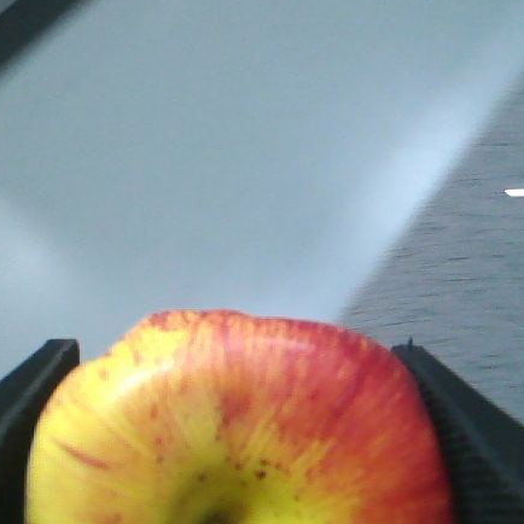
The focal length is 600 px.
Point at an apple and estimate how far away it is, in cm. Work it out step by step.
Position in the image: (225, 428)
Opposite edges: (36, 428), (432, 428)
Span in the image = 432 − 36 = 396 px
Actual span ≈ 5.8 cm
Depth = focal length × actual span / span in the image = 600 × 5.8 / 396 = 8.8 cm
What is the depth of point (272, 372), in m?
0.09
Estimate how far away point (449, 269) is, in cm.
29.1
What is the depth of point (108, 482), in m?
0.08
